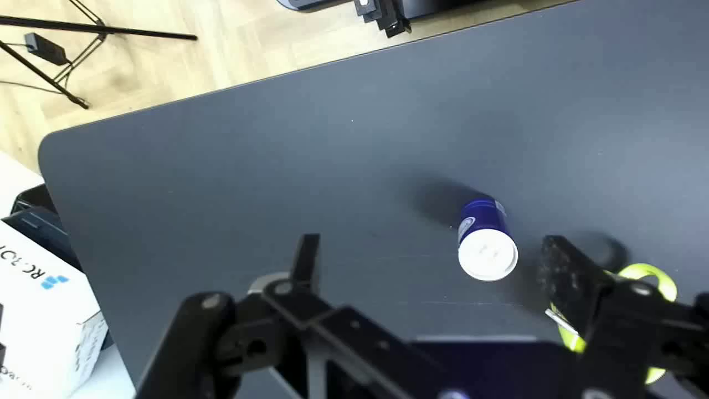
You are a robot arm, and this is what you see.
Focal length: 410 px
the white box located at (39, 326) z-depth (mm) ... 918
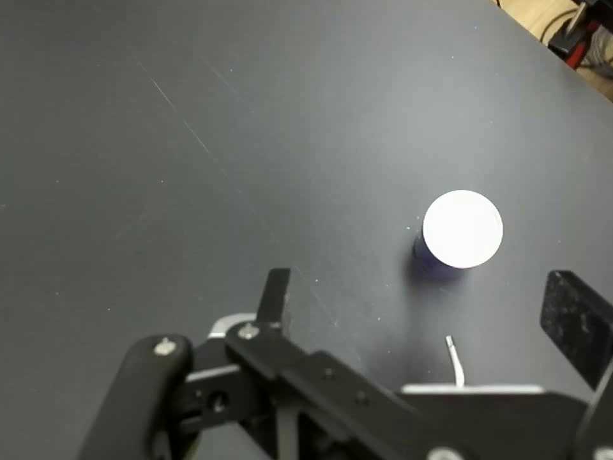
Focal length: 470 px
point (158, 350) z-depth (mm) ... 107
